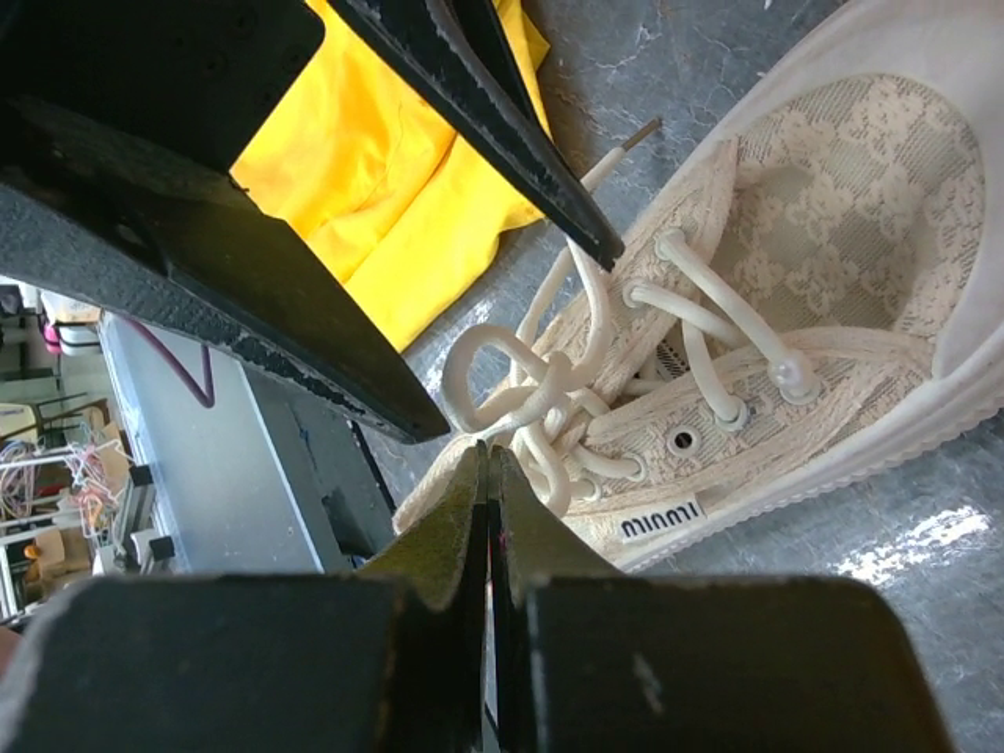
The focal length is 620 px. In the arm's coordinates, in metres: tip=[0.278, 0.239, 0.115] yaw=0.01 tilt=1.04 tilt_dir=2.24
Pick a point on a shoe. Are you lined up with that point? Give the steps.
Shoe: pixel (789, 333)
Going straight down, the gripper lands at: (559, 446)
Error right in the picture ≈ 0.051 m
Error up in the picture ≈ 0.031 m
Picture right, in the arm's axes = (cos(yaw), sin(yaw)) = (cos(0.01), sin(0.01)) = (1.000, 0.010)
Picture up, in the arm's axes = (-sin(yaw), cos(yaw)) = (-0.010, 1.000)
Move = error right * picture right + error up * picture up = 0.051 * (1.000, 0.010) + 0.031 * (-0.010, 1.000) = (0.051, 0.032) m
Target = tip + move = (0.278, 0.239) + (0.051, 0.032) = (0.329, 0.271) m
Length of the move = sqrt(0.051^2 + 0.032^2) = 0.060 m
Lined up (within 0.02 m)? 0.060 >= 0.02, so no
